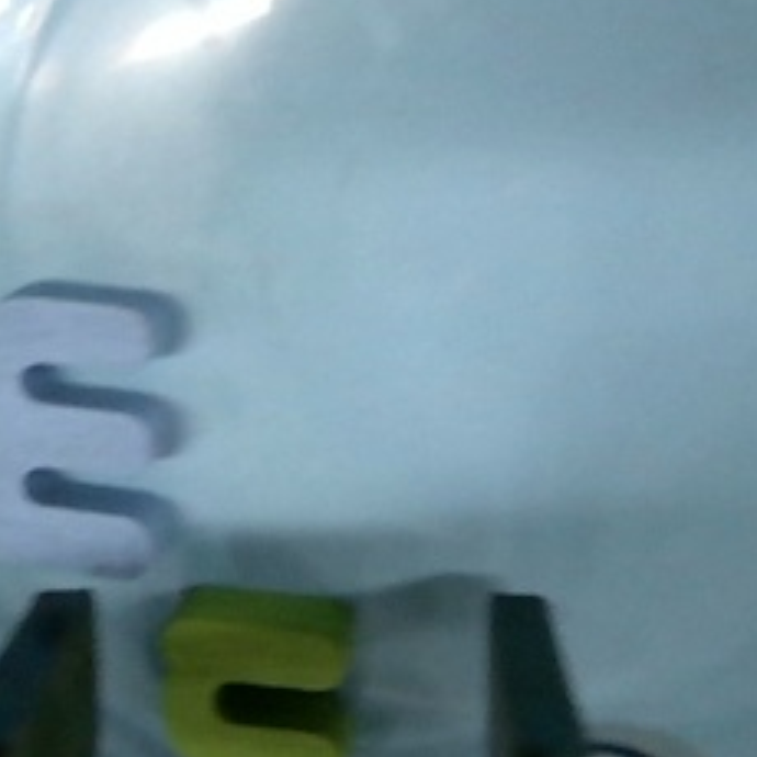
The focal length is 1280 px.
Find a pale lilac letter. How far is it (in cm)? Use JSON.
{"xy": [80, 429], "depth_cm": 15.9}
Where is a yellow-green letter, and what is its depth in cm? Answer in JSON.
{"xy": [261, 682], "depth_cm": 16.7}
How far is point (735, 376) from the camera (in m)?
0.153
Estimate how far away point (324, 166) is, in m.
0.154
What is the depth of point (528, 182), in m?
0.152
